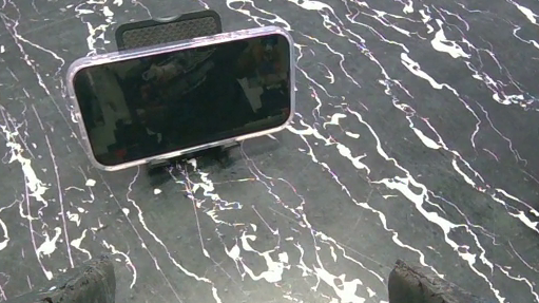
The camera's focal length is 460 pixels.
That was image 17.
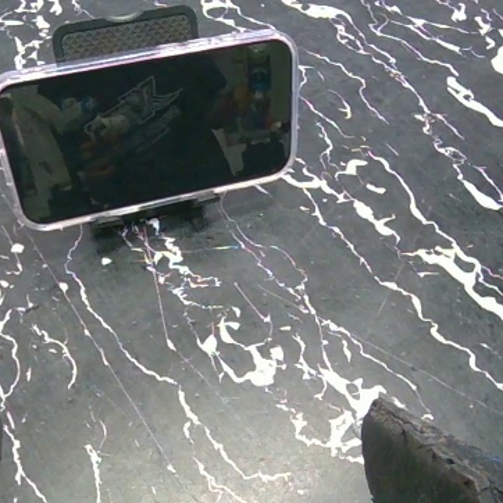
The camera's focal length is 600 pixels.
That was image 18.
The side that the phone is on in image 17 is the left.
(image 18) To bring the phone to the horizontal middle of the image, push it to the right.
